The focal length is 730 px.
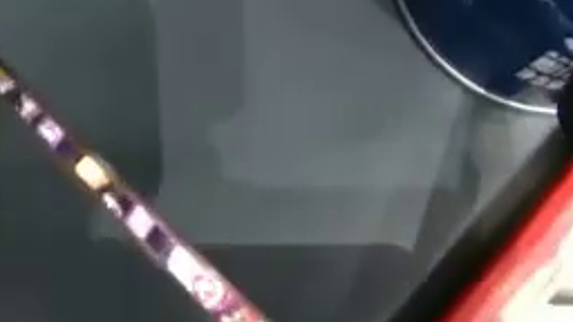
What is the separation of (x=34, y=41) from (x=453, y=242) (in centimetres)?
9.9

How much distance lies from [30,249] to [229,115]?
50 millimetres

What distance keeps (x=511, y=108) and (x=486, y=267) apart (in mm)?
34

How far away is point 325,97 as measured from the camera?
0.159 metres

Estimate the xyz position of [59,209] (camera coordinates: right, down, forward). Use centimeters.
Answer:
(-4.7, 1.0, 15.0)

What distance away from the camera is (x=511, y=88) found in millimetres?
156

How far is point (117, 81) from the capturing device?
0.513ft

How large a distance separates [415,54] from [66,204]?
8.1cm

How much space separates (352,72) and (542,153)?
44mm

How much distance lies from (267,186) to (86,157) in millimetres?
39

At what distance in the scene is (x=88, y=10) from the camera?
0.159 meters

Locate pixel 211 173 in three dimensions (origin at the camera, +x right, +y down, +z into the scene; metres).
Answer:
(-0.016, 0.003, 0.154)

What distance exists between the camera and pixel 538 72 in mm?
146

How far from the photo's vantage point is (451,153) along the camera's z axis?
15.8 centimetres

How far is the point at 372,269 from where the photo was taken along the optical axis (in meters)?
0.152

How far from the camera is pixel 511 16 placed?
135 millimetres

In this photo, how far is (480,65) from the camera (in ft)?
0.504

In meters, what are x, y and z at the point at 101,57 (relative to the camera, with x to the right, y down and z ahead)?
(-0.040, -0.023, 0.157)
